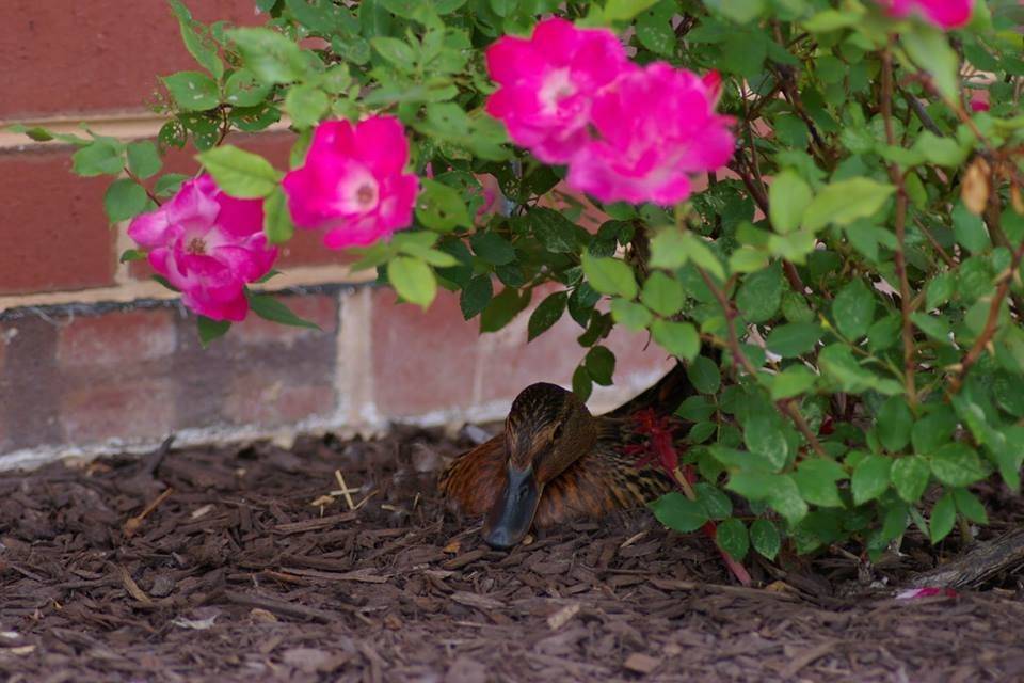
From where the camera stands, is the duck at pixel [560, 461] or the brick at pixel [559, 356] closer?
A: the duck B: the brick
A

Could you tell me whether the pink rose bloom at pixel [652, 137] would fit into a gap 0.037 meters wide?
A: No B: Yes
A

